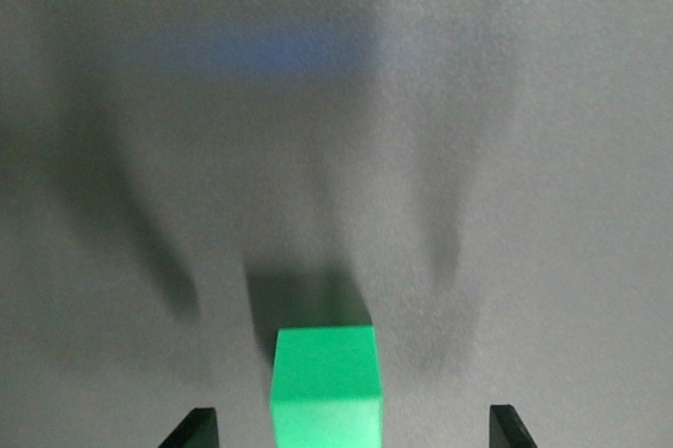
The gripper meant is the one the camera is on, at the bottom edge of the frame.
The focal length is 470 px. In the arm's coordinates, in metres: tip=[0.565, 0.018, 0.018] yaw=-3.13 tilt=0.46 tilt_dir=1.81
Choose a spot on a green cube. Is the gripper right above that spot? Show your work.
Green cube: pixel (326, 403)
Spot straight below the gripper: (355, 437)
Offset right in the image ≈ -0.008 m
Offset up in the image ≈ 0.031 m
Image right, in the arm's axes = (cos(yaw), sin(yaw)) = (cos(-3.13), sin(-3.13)) = (-1.000, -0.012)
Image up, in the arm's axes = (-sin(yaw), cos(yaw)) = (0.012, -1.000)
Move = offset right × image right + offset up × image up = -0.008 × (-1.000, -0.012) + 0.031 × (0.012, -1.000) = (0.008, -0.031) m
Goal = tip + move = (0.565, 0.018) + (0.008, -0.031) = (0.573, -0.013) m
Distance to move = √(0.008² + (-0.031)²) = 0.032 m
Lined up (within 0.02 m)? 0.032 ≥ 0.02, so no
